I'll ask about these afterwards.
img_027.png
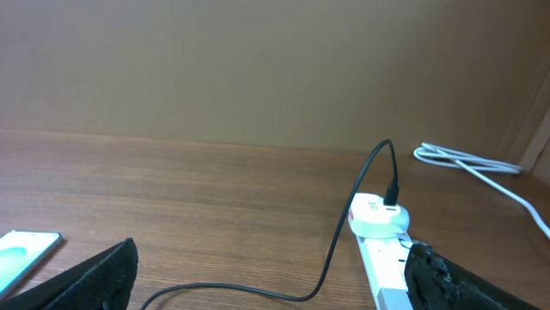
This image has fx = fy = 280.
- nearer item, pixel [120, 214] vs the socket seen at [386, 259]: the socket seen at [386, 259]
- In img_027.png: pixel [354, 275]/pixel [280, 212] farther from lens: pixel [280, 212]
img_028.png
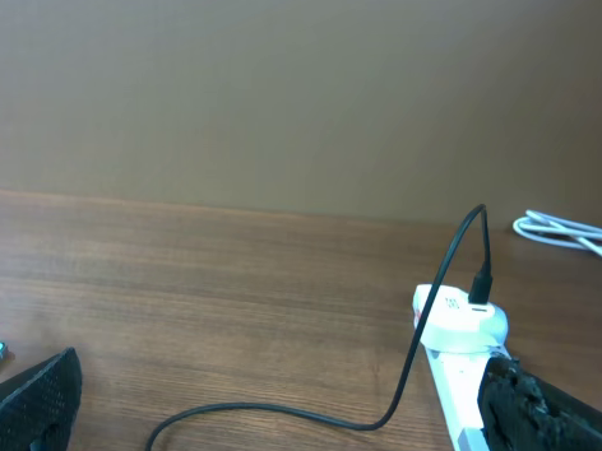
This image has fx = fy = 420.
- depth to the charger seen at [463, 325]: 0.33 m
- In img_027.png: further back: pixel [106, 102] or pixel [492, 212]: pixel [106, 102]
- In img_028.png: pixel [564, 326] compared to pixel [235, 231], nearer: pixel [564, 326]
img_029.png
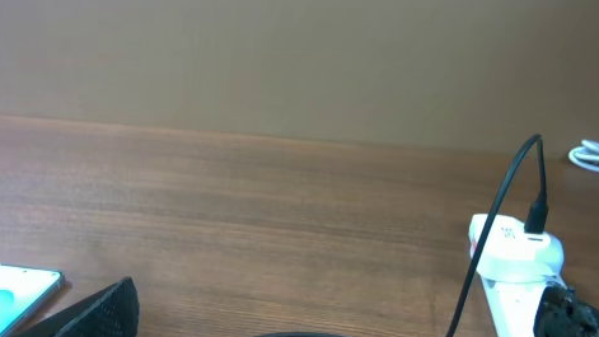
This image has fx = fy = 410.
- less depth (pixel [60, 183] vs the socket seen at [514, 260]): the socket seen at [514, 260]
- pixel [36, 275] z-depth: 0.36 m
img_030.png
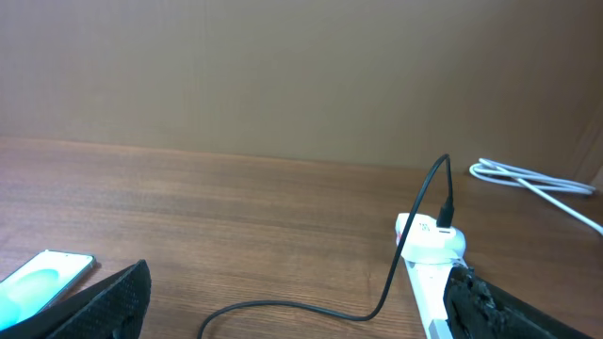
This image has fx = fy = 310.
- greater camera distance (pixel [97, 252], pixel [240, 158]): pixel [240, 158]
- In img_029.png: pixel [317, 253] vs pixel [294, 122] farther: pixel [294, 122]
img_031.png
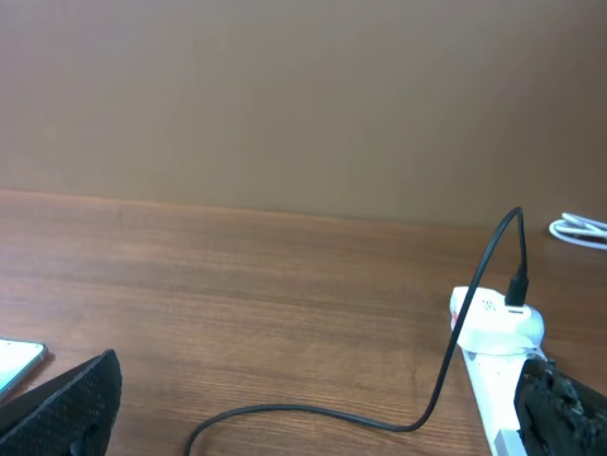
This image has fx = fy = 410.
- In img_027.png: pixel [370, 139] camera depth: 0.63 m
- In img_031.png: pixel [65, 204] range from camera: 0.64 m
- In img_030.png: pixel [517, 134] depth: 0.59 m
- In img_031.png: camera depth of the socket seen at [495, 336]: 0.32 m
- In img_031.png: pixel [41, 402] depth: 0.07 m
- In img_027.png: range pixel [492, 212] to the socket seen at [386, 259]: 0.27 m
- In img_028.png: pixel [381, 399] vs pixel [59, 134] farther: pixel [59, 134]
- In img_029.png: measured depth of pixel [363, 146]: 0.62 m
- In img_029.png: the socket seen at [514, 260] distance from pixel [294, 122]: 0.39 m
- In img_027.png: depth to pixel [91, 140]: 0.61 m
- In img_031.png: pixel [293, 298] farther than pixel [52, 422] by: 0.37 m
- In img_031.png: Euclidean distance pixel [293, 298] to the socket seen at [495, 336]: 0.20 m
